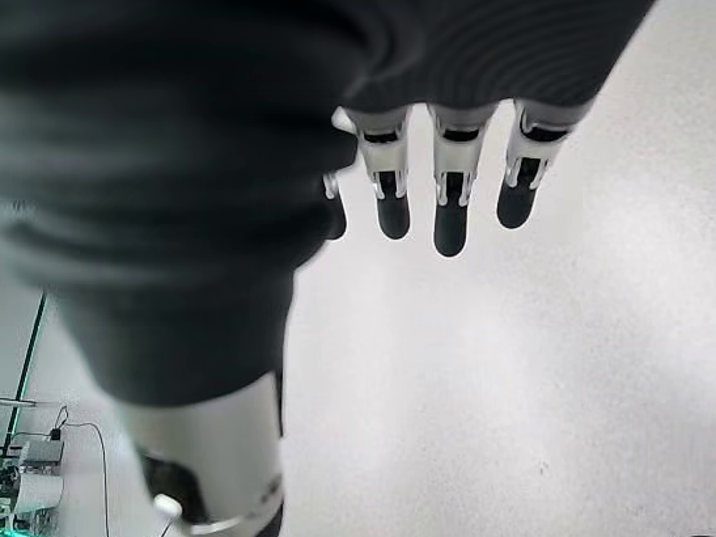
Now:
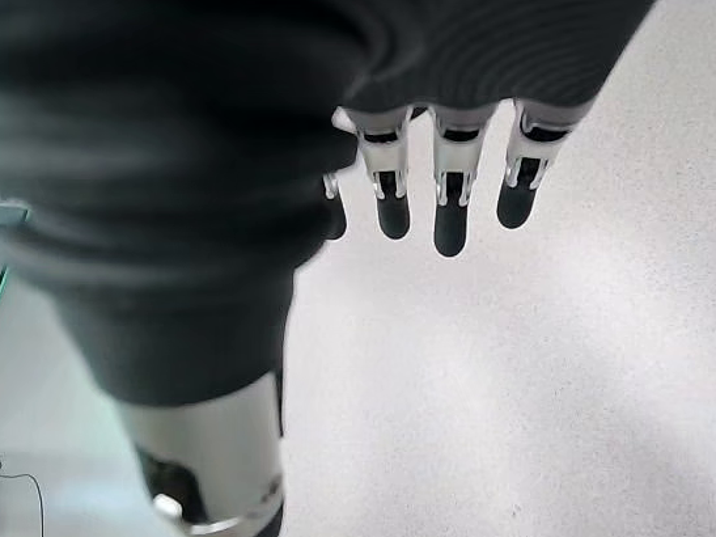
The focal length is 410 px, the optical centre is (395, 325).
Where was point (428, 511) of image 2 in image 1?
[455, 466]
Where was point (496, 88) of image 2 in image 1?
on the gripper
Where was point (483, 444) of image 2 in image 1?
[513, 402]
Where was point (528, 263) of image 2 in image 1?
[568, 213]
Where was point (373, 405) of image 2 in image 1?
[403, 362]
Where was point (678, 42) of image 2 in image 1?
out of view
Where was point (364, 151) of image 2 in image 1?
on the gripper
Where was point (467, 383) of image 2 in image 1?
[499, 340]
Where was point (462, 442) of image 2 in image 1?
[491, 399]
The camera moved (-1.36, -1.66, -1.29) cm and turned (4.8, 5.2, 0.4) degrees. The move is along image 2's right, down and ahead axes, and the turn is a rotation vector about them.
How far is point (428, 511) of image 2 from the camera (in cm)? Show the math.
Match in image 1: (455, 466)
Lens distortion: small
With the camera's turn undone = (455, 466) rotated by (-4.8, -5.2, -0.4) degrees = (420, 504)
Shift in x = 420 - 428 = -8 px, too small to triangulate
Estimated depth ≈ 62.9 cm
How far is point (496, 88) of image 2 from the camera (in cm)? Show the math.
Match in image 1: it moves with the camera, so can't triangulate
Estimated depth ≈ 8.0 cm
